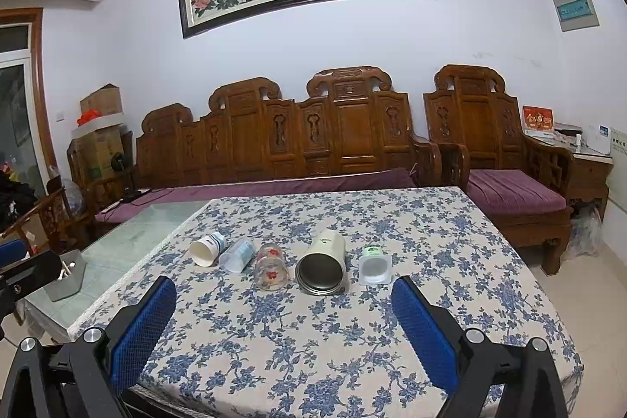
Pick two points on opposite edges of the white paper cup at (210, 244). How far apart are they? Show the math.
Actual span ≈ 9.7 cm
Edge pixels: (194, 261), (221, 234)
Span in pixels = √((221 − 194)² + (261 − 234)²) = 38 px
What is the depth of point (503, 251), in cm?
45.2
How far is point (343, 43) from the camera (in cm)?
140.3
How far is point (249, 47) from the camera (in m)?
1.564
